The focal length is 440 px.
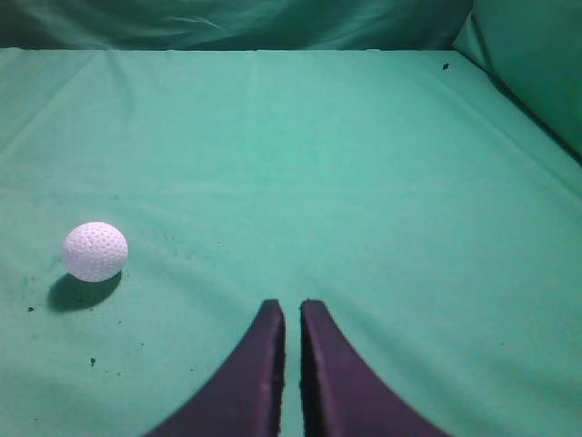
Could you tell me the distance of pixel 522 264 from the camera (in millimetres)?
315

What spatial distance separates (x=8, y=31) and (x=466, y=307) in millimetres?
753

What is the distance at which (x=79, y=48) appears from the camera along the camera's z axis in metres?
0.696

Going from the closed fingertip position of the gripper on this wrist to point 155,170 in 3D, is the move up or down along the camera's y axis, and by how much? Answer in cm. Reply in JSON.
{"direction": "up", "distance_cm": 5.4}

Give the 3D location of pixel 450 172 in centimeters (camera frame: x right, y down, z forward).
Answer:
(14.3, -2.7, 40.5)

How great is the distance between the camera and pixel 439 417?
0.229m

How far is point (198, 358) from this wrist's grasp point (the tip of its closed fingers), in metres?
0.159

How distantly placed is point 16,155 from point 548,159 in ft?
1.659

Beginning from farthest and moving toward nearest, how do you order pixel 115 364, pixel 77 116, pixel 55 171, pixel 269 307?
1. pixel 77 116
2. pixel 55 171
3. pixel 115 364
4. pixel 269 307

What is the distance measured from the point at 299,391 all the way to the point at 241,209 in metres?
0.162

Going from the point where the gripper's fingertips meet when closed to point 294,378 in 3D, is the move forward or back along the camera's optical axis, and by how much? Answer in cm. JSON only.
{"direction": "forward", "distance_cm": 12.6}

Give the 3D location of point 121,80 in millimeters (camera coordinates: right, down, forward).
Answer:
(-221, -156, 577)

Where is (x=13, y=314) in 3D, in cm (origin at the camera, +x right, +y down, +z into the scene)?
(-17.6, 7.1, 28.3)

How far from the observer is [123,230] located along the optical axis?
34.5cm

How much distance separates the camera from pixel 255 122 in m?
0.481

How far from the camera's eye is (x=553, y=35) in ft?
1.497

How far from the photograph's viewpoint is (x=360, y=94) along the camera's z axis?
1.755 feet

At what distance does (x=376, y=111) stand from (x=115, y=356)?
36.5 centimetres

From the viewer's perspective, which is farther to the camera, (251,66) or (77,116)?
(251,66)

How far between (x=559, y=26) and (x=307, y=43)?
0.339 m

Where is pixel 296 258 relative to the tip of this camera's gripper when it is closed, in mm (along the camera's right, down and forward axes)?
(4, 15, 197)

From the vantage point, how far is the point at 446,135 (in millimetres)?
459

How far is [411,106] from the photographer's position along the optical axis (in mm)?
509

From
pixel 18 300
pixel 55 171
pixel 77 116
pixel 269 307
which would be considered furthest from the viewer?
pixel 77 116

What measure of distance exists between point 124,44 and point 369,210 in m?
0.524

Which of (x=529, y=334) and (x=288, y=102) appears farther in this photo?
(x=288, y=102)

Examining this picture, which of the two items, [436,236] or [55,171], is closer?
[436,236]
